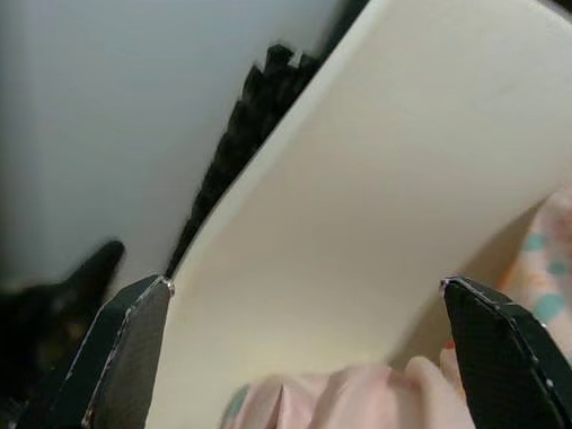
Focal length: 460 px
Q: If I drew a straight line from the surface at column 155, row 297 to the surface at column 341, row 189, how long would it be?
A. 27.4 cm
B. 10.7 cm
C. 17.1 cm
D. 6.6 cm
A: A
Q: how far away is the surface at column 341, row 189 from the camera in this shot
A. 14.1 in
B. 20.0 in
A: A
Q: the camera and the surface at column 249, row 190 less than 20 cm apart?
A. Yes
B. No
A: B
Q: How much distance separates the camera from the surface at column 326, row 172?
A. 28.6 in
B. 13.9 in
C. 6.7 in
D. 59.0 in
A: B
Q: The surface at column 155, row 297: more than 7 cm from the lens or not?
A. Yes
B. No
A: A
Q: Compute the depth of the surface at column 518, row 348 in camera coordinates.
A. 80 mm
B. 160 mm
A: A
